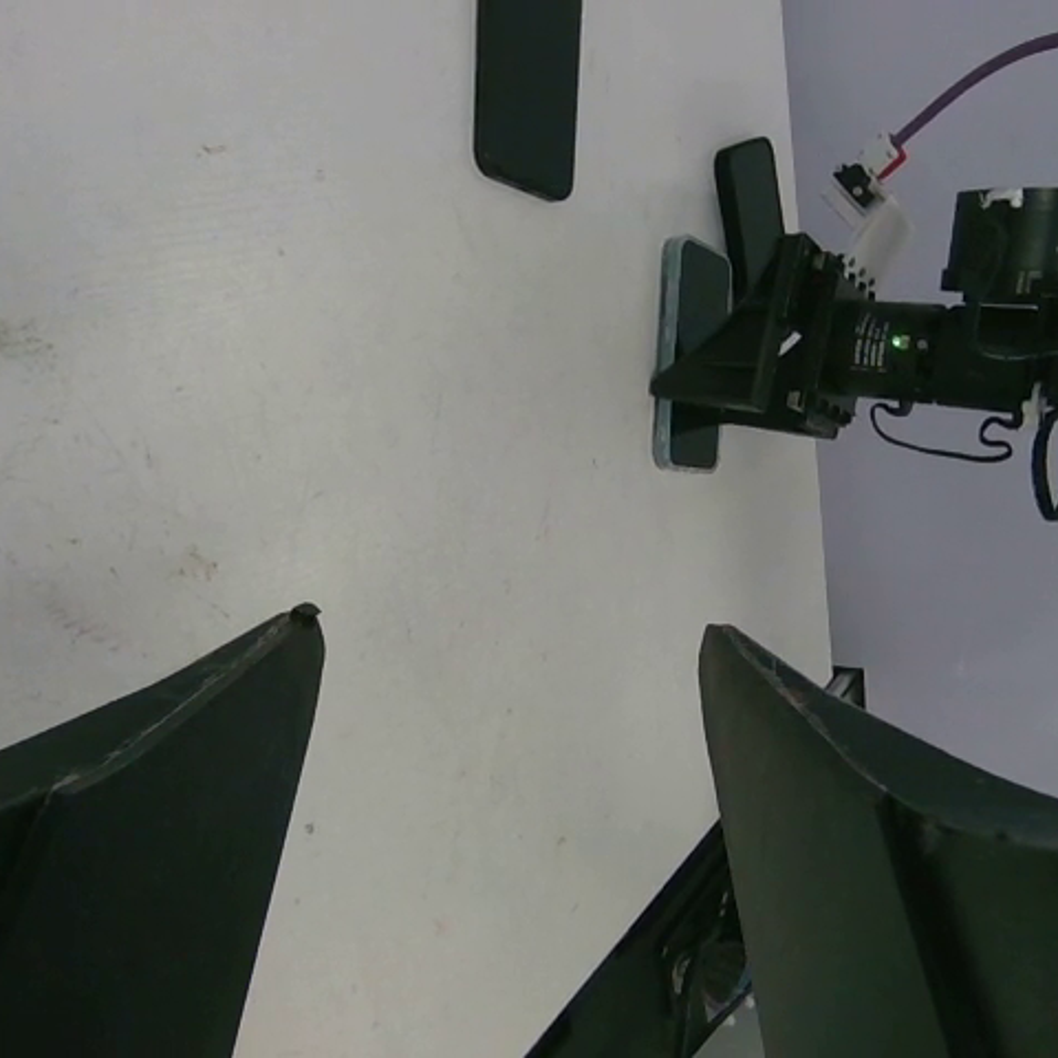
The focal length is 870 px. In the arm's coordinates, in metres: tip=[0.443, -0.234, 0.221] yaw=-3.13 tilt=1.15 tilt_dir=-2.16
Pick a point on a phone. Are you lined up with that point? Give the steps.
Phone: at (527, 38)
Where the gripper would land if it went straight down: (28, 575)
Error right in the picture ≈ 0.227 m
Error up in the picture ≈ 0.260 m
Picture right, in the arm's axes = (cos(yaw), sin(yaw)) = (cos(-3.13), sin(-3.13)) = (-1.000, -0.012)
Picture up, in the arm's axes = (-sin(yaw), cos(yaw)) = (0.012, -1.000)
Move = error right × picture right + error up × picture up = 0.227 × (-1.000, -0.012) + 0.260 × (0.012, -1.000) = (-0.224, -0.263) m
Goal = tip + move = (0.443, -0.234) + (-0.224, -0.263) = (0.219, -0.497) m
Length of the move = √((-0.224)² + (-0.263)²) = 0.345 m
Lined up (within 0.02 m)? 0.345 ≥ 0.02, so no
